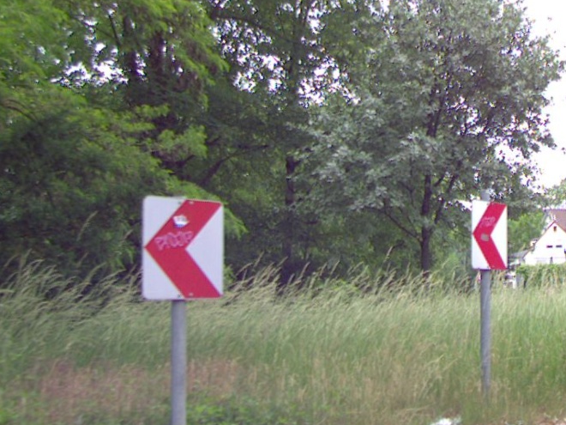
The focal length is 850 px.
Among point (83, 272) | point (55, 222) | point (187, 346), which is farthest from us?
point (83, 272)

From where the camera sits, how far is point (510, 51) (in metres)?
14.5

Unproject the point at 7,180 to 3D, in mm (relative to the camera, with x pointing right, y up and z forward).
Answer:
(-2727, 310, 8800)

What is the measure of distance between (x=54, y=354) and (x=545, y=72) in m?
10.4

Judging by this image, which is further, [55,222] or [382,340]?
[55,222]

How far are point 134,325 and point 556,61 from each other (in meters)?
9.91

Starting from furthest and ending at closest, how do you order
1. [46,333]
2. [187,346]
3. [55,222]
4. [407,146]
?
1. [407,146]
2. [55,222]
3. [187,346]
4. [46,333]

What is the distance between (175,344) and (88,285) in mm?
11920

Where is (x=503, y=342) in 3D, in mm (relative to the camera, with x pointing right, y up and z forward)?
(1766, -993, 6645)

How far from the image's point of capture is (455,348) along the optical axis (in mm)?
7704

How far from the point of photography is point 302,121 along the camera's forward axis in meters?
16.7

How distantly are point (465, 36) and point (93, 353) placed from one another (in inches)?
382

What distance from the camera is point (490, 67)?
1409cm

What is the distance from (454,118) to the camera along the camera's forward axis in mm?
16462

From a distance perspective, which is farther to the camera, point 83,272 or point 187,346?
point 83,272

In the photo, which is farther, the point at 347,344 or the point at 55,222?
the point at 55,222

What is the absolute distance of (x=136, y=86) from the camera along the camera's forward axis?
58.4 feet

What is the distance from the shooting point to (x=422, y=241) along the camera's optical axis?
56.1m

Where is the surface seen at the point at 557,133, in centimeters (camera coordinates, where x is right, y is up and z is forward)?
(507, 139, 1524)

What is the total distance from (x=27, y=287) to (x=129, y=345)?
1.16 meters

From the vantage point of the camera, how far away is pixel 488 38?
44.4 feet

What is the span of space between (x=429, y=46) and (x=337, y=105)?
2537mm

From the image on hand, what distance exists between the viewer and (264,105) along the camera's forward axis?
17.8m
